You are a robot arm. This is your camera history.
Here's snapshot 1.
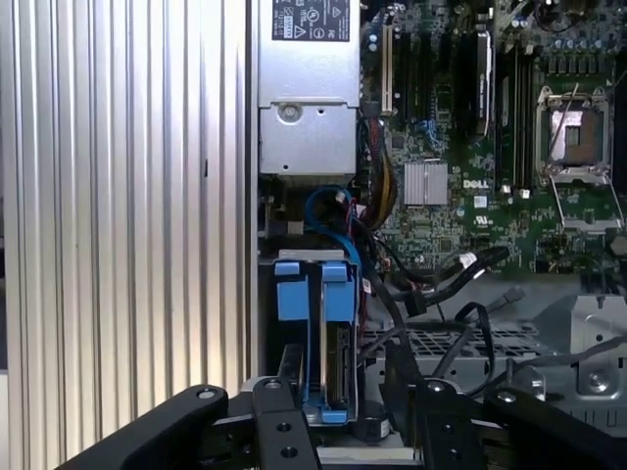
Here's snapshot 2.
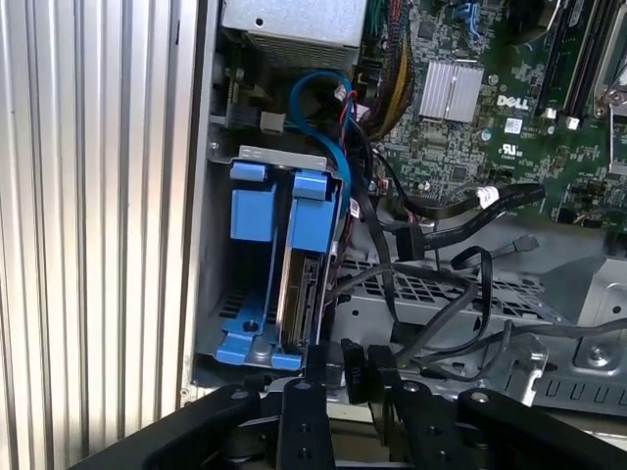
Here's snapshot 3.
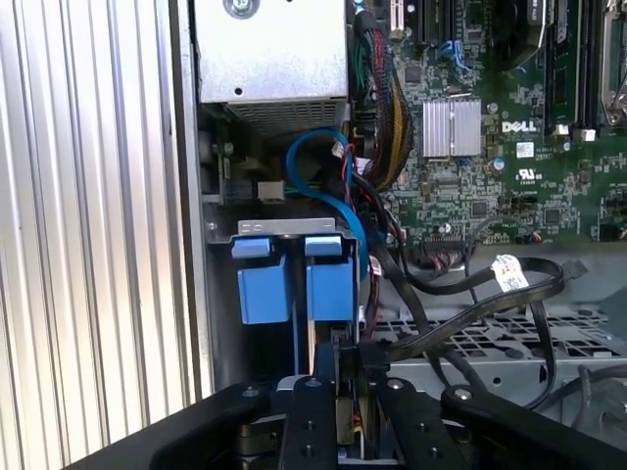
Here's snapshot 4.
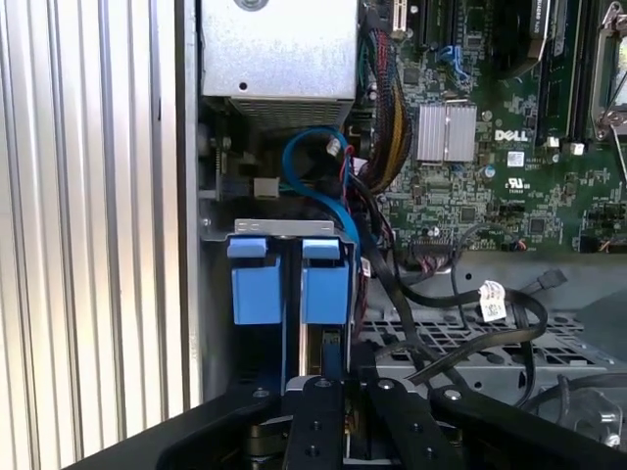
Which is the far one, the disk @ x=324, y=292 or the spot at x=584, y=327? The spot at x=584, y=327 is the farther one.
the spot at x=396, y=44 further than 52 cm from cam no
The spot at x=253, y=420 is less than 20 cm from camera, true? yes
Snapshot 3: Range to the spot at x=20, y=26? Around 32.5 cm.
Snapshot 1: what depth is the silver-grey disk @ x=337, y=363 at The silver-grey disk @ x=337, y=363 sits about 26.8 cm away.
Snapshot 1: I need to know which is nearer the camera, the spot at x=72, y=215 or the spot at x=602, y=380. Looks like the spot at x=602, y=380.
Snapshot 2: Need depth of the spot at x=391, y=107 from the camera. Approximately 24.5 cm.
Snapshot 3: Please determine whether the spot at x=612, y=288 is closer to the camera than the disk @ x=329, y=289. no
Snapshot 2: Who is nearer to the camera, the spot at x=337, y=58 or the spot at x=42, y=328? the spot at x=337, y=58
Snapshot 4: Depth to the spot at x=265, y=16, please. 15.2 cm from the camera.
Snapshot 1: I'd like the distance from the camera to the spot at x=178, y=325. Somewhere near 42.3 cm.
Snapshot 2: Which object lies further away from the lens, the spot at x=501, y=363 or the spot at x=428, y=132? The spot at x=428, y=132 is further away.
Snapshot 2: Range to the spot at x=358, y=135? Looks like 24.8 cm.
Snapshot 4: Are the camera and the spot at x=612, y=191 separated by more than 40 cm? no
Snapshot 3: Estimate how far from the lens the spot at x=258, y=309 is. It's 17.9 cm away.
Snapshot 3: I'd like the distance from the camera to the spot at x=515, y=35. About 24.0 cm.
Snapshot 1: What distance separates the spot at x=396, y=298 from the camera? Roughly 40.3 cm.
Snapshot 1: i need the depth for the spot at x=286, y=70 Its depth is about 24.8 cm.
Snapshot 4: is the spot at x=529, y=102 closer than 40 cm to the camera yes
